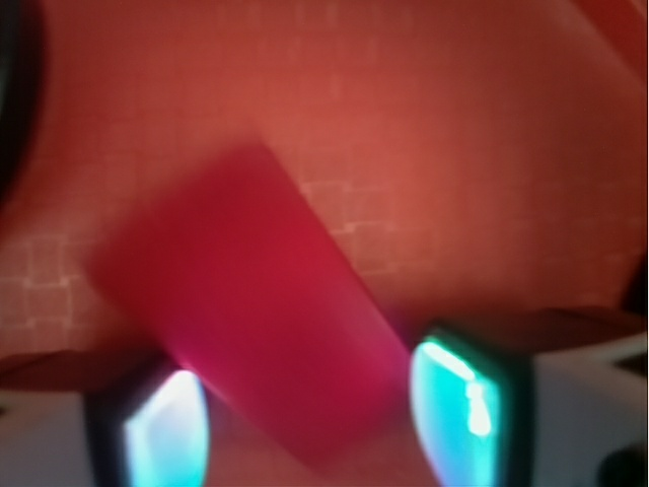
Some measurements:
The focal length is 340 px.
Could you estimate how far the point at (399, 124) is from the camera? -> About 7.2cm
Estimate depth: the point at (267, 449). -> About 7.0cm
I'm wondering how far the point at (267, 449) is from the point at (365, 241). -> About 4.9cm
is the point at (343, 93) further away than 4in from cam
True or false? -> False
